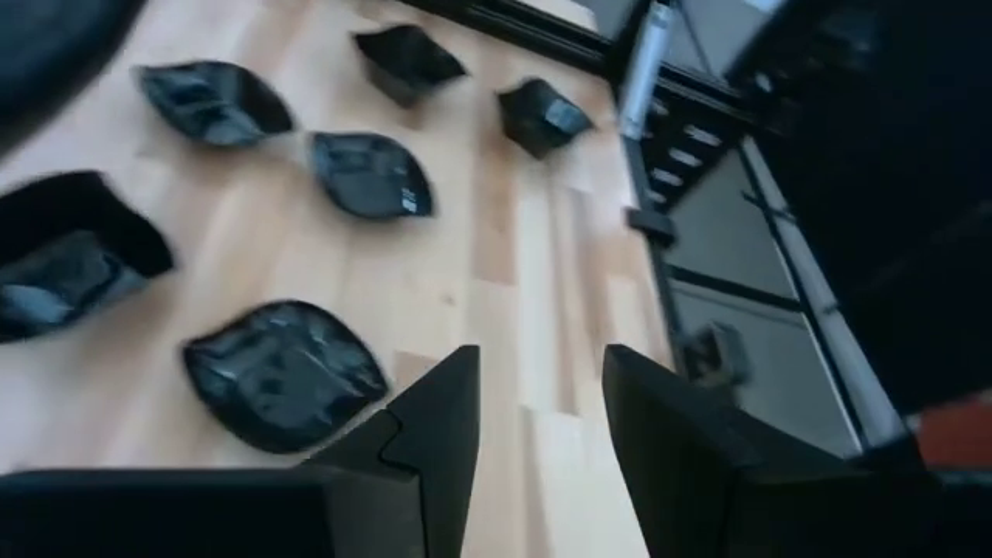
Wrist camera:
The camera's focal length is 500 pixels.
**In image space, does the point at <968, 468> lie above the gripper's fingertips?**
no

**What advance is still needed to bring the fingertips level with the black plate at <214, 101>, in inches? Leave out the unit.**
11.3

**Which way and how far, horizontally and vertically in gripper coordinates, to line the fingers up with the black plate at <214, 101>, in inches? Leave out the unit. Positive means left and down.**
(+8.6, -2.2)

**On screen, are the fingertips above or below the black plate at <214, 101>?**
below

